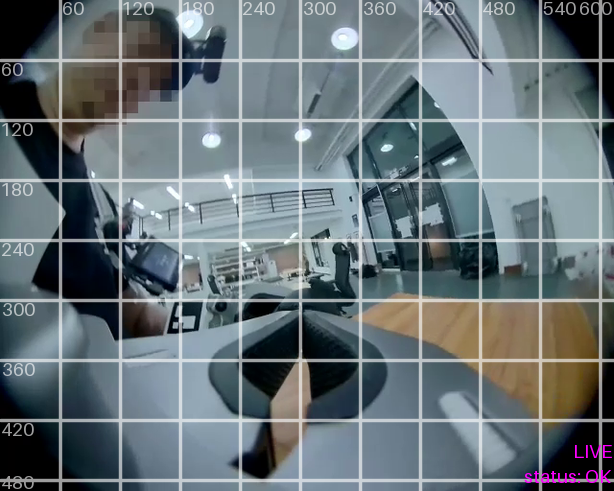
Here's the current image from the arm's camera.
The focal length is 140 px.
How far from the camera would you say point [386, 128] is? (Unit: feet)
9.8
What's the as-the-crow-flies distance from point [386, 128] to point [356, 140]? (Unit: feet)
3.2
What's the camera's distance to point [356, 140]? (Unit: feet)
12.4
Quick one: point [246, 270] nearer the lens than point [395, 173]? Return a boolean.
False
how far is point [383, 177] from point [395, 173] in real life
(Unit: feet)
1.8
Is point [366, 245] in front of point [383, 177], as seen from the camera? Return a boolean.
False
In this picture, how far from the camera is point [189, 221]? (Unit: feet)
13.4
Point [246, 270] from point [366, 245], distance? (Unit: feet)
12.9
